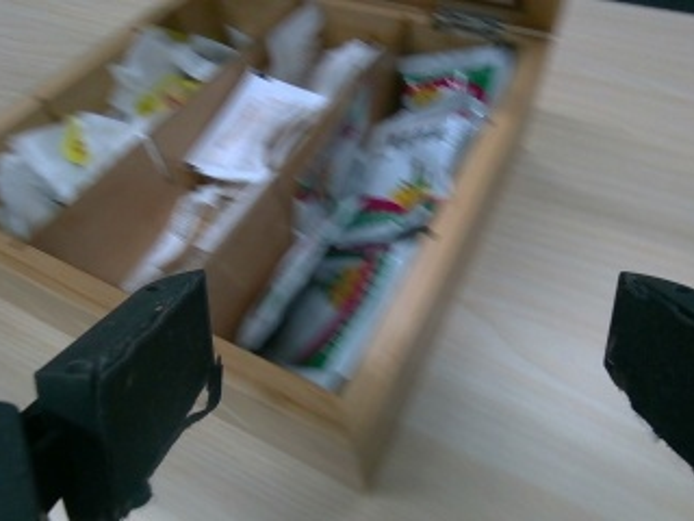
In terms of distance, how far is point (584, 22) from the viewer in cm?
38.5

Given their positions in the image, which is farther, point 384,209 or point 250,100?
point 250,100

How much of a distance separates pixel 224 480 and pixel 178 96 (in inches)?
7.82

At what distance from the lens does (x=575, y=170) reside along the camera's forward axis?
28.7 cm

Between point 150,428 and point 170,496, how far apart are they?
149 millimetres

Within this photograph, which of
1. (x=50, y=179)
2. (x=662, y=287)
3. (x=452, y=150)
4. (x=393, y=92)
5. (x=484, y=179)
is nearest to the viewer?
(x=662, y=287)

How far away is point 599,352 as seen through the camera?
0.22 meters

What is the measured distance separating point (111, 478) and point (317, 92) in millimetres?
237

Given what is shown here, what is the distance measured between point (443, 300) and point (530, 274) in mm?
79

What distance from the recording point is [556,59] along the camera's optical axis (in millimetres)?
356

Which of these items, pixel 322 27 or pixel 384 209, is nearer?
pixel 384 209

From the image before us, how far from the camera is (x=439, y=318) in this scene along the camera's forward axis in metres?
0.21

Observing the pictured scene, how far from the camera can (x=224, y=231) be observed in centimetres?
17.8

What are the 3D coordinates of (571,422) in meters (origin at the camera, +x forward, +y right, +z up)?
(0.201, 0.098, -0.071)

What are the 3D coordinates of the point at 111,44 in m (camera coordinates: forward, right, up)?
(0.266, -0.131, 0.120)

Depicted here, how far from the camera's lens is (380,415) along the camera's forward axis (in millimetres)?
151

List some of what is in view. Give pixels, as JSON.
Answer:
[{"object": "box wall", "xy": [452, 272]}]

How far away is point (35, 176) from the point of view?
0.770 ft
